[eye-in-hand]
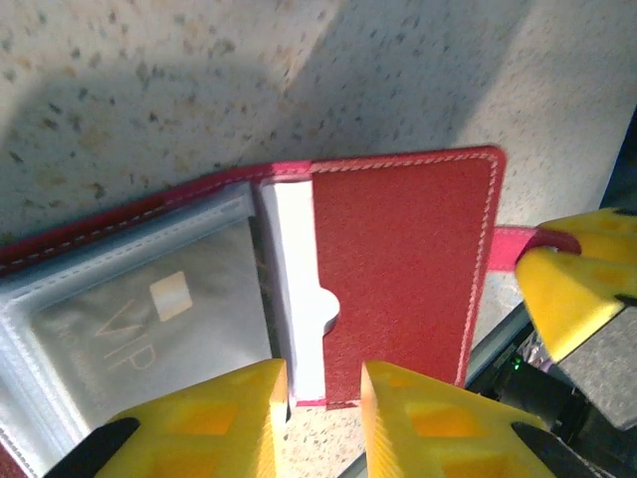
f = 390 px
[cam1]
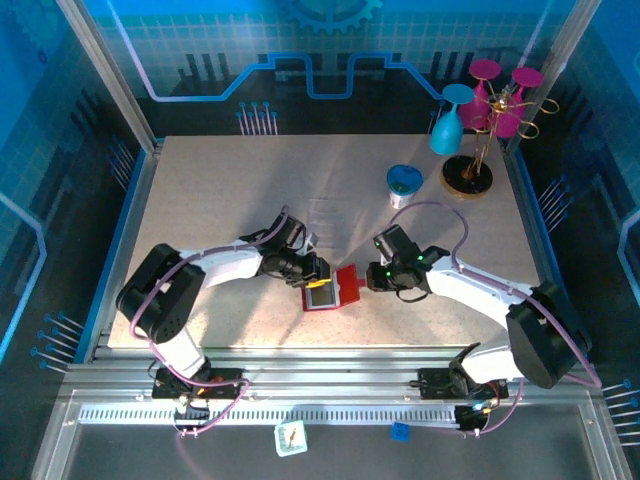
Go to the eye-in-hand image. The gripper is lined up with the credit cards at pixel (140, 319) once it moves 4.1 cm to the left and 1.7 cm up.
